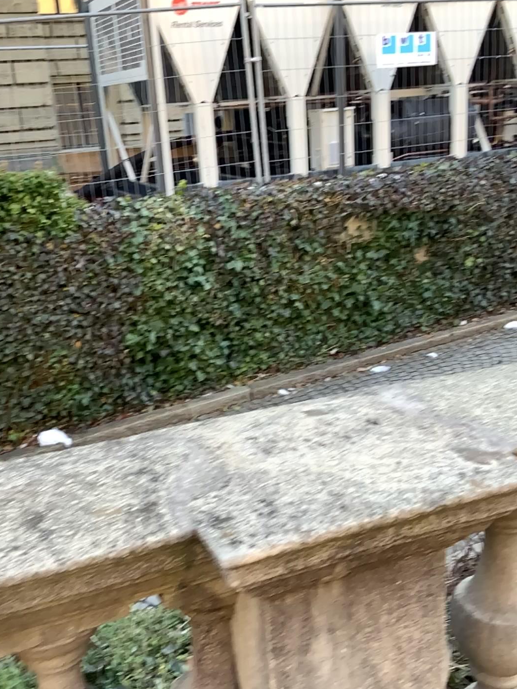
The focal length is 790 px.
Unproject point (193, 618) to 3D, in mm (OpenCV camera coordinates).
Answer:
(-104, 437, 1259)

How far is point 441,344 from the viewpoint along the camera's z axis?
5.82ft

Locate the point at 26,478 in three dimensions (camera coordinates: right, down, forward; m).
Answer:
(-0.35, 0.20, 1.18)

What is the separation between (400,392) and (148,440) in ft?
1.60

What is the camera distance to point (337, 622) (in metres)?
1.25

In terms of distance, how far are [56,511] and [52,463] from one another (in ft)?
0.53

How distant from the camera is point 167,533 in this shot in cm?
105

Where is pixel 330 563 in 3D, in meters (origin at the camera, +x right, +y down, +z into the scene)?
(0.11, 0.32, 1.17)

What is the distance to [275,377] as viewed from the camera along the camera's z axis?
5.45 feet

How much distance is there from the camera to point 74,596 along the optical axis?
1061 millimetres

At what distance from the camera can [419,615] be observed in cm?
133

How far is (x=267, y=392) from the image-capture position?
1.55m

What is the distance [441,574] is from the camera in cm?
137

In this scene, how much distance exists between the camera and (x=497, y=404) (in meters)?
1.45
